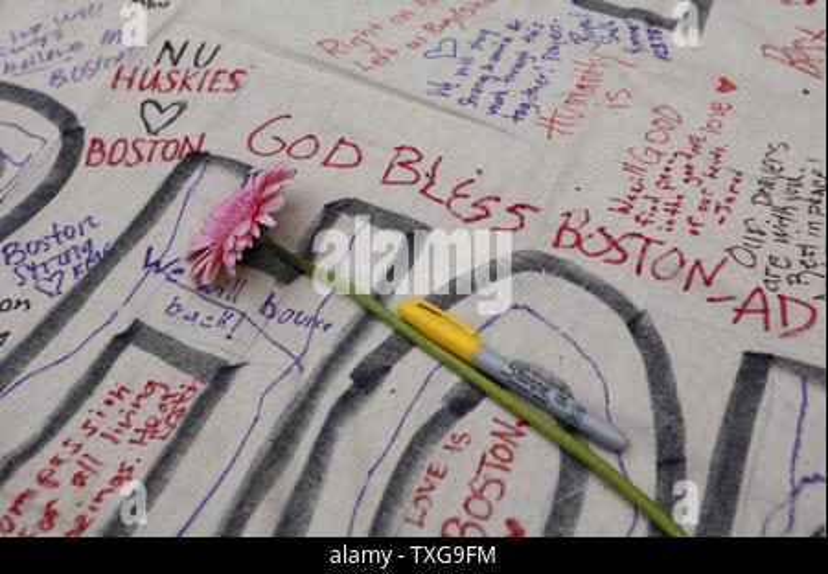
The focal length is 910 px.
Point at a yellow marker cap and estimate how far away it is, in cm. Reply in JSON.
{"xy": [440, 328], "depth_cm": 45.9}
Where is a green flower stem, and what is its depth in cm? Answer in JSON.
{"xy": [492, 390], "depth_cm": 44.0}
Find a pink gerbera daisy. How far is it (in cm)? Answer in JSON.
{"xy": [238, 223], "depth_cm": 49.4}
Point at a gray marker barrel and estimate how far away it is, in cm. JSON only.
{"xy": [549, 398], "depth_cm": 43.2}
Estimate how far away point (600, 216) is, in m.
0.494
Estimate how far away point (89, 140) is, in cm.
58.3
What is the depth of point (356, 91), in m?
0.572
